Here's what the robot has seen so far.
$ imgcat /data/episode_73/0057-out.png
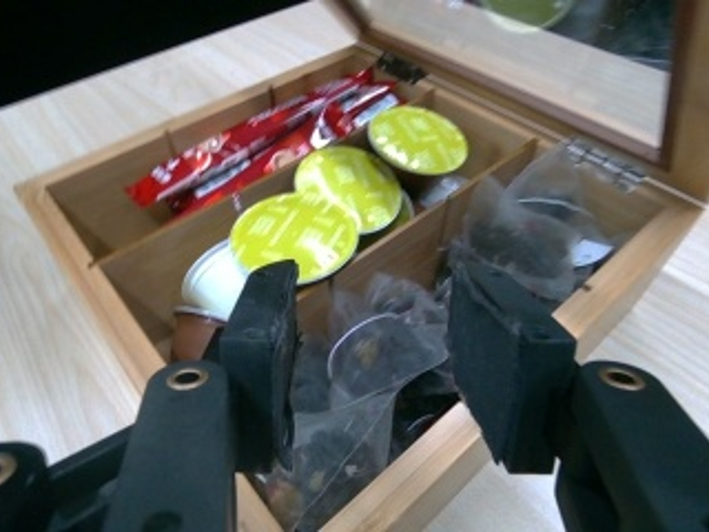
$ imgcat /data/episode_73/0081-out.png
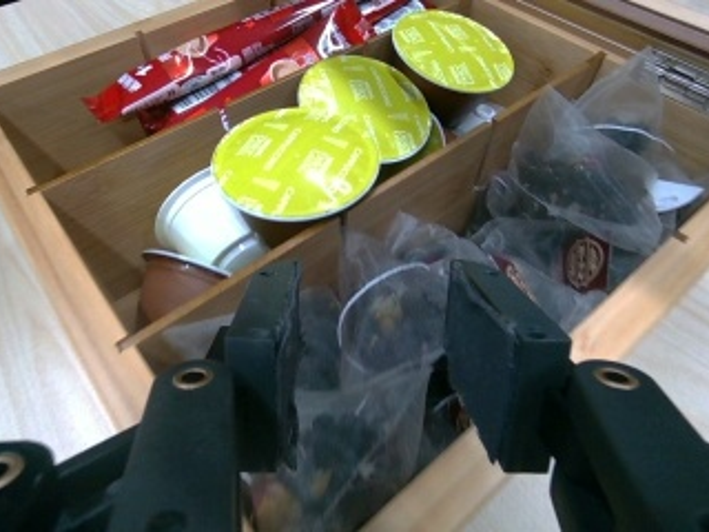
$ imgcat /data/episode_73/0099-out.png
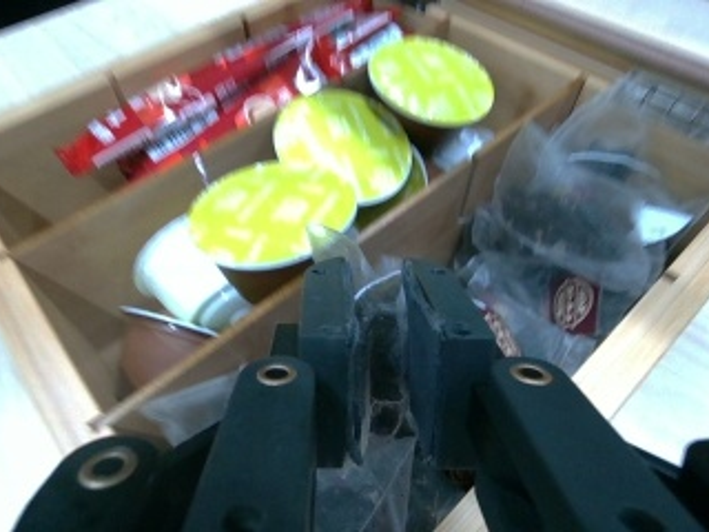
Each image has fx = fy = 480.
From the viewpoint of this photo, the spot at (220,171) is 18.0 centimetres away.
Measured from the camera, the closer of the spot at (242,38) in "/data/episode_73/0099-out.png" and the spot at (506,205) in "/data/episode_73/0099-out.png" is the spot at (506,205) in "/data/episode_73/0099-out.png".
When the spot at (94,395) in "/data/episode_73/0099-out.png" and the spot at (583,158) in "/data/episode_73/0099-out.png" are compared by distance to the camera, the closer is the spot at (94,395) in "/data/episode_73/0099-out.png".
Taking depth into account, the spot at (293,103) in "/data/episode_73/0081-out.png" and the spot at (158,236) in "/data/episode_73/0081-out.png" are 7.4 centimetres apart.
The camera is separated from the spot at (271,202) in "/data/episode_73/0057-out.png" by 21.1 centimetres.
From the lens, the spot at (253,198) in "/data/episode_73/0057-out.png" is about 23.1 centimetres away.
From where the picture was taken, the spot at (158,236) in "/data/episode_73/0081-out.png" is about 17.9 centimetres away.
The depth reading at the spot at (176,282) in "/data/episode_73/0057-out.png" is 22.6 centimetres.
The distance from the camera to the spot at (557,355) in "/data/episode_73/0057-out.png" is 7.0 centimetres.
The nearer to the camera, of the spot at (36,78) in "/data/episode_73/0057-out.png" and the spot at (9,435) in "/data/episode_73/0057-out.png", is the spot at (9,435) in "/data/episode_73/0057-out.png".
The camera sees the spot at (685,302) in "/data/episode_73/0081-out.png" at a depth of 22.0 centimetres.
